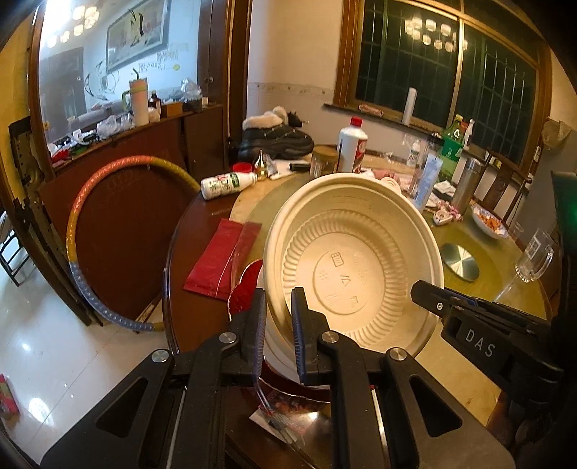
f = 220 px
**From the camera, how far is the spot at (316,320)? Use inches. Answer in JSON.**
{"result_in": 3.7}

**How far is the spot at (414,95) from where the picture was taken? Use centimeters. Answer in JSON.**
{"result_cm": 115.2}

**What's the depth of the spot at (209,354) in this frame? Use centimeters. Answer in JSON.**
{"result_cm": 6.9}

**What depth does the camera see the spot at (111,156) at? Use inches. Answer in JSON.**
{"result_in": 30.8}

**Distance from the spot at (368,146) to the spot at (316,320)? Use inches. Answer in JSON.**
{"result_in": 72.0}

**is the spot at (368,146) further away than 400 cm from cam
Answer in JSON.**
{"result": false}

